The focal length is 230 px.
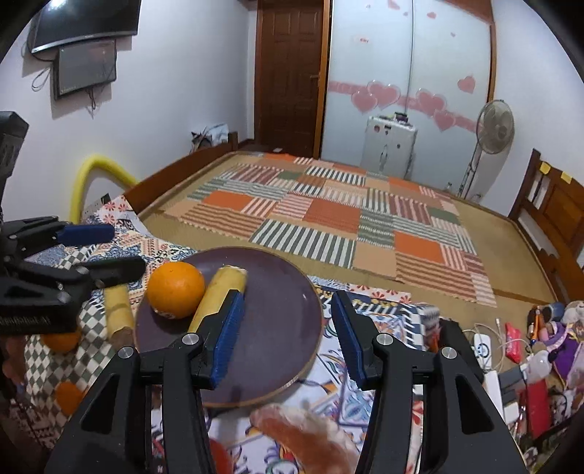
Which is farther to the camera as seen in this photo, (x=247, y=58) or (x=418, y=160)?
(x=247, y=58)

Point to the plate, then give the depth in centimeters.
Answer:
(285, 328), 21.0 centimeters

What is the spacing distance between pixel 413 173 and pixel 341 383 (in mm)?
2077

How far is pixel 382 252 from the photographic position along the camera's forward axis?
2.028ft

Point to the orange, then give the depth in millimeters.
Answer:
(176,290), 190 millimeters

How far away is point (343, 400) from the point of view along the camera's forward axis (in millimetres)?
162

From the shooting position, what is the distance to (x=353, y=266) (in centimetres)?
57.0

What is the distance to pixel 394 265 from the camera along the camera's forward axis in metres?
0.576

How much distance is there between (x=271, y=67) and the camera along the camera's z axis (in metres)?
2.062

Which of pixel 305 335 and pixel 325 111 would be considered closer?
pixel 305 335

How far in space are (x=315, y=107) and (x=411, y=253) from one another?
2.235 metres

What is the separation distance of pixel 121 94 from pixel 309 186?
1304mm

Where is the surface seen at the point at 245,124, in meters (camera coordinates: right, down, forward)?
(-0.510, -1.495, 2.555)

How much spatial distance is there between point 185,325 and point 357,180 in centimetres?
101.3

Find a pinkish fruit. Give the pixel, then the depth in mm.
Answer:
(307, 434), 122 mm

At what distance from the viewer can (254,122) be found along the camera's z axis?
8.366 ft

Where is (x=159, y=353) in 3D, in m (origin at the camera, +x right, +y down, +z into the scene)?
(-0.048, 0.043, 0.069)

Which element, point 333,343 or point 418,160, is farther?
point 418,160

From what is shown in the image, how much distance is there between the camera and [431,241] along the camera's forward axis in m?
0.671

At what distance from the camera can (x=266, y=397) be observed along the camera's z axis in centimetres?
14.4
